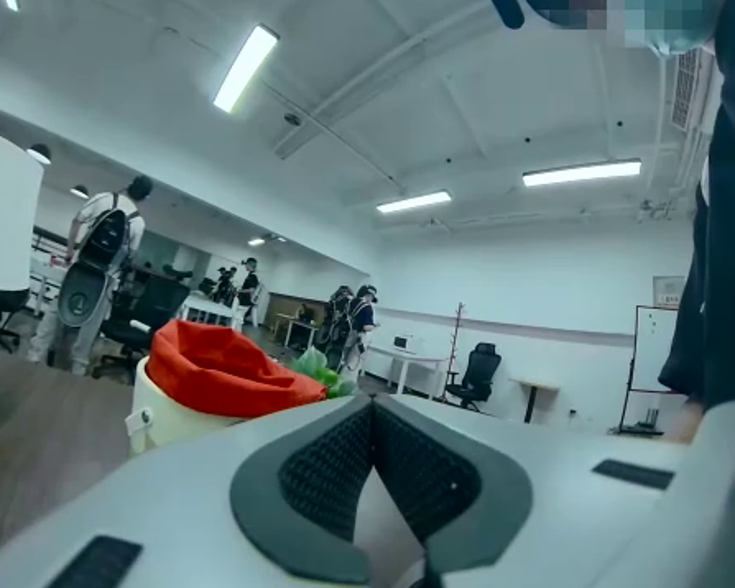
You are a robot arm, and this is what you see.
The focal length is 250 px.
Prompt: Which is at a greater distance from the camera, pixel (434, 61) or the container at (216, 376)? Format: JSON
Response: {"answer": "pixel (434, 61)"}

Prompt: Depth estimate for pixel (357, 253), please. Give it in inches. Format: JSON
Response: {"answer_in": 196.0}

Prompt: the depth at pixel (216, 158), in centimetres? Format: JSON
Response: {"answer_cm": 300.1}

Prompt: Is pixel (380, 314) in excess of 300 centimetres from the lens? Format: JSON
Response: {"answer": true}

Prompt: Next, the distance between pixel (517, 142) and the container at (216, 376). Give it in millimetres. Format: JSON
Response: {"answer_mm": 3517}

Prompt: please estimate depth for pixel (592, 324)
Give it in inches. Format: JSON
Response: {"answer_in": 104.9}

